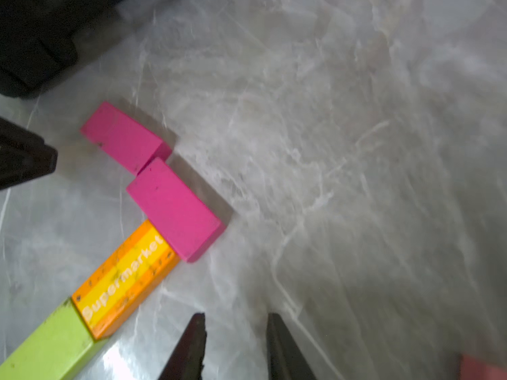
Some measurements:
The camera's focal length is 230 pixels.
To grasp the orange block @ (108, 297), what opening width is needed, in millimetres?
Close to 31 millimetres.

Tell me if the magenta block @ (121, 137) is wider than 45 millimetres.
No.

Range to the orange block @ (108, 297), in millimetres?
It's about 124 millimetres away.

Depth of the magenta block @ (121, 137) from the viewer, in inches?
6.1 inches or so.

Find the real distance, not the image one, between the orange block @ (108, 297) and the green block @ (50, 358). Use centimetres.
It's about 4.0 centimetres.

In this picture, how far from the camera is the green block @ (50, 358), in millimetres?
I'd estimate 119 millimetres.

